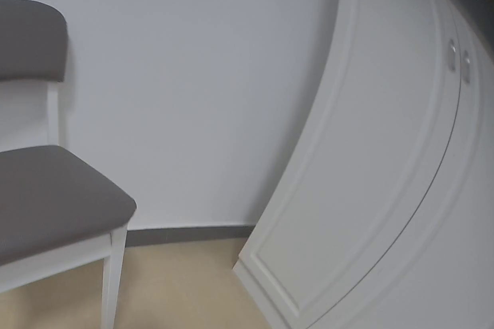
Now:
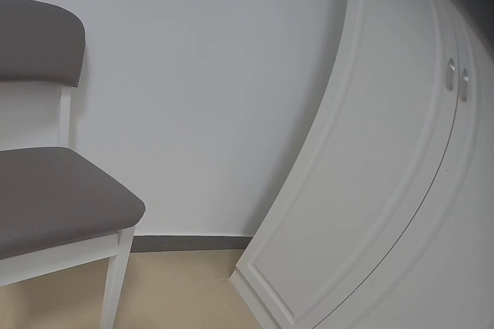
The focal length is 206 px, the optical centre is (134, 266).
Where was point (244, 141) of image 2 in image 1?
[243, 128]
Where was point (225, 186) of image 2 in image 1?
[225, 174]
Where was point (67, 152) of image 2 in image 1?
[58, 149]
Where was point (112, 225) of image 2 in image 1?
[103, 226]
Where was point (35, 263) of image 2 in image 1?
[26, 269]
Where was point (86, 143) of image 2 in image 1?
[78, 138]
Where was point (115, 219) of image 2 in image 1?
[105, 220]
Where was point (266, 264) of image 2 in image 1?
[269, 254]
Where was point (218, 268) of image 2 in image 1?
[221, 258]
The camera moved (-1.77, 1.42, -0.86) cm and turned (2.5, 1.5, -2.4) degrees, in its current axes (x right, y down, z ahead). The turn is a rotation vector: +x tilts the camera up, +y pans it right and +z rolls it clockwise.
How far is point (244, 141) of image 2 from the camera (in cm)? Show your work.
In image 1: (243, 128)
Lens distortion: too large to triangulate
Depth by eye ≈ 65.6 cm
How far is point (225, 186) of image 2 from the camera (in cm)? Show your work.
In image 1: (225, 174)
Lens distortion: too large to triangulate
Depth by eye ≈ 78.9 cm
